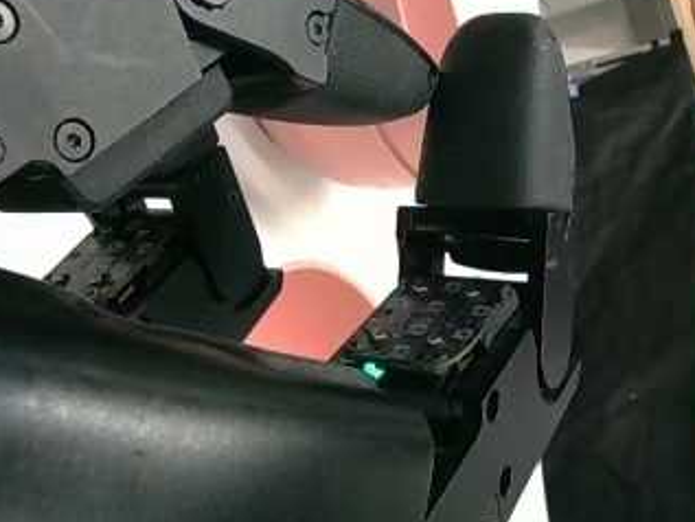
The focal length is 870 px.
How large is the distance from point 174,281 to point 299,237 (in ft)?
0.773

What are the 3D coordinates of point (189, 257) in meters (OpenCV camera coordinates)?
(-0.022, -0.001, 0.127)

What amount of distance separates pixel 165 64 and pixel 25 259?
15.7cm

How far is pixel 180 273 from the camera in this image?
12.5cm

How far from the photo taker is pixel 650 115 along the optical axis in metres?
1.007

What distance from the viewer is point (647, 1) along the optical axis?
1.912 m

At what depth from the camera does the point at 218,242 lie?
129mm

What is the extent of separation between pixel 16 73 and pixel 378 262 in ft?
1.137

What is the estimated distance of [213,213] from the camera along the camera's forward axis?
0.420 feet

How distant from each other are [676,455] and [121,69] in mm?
867

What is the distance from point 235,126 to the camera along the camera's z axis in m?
0.333

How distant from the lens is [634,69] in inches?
41.13

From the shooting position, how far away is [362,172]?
335 millimetres

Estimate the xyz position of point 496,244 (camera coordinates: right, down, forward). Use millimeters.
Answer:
(23, -3, 133)

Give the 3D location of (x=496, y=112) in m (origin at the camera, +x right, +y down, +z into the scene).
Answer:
(0.024, -0.023, 0.134)

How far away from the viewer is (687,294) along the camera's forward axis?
2.934 feet
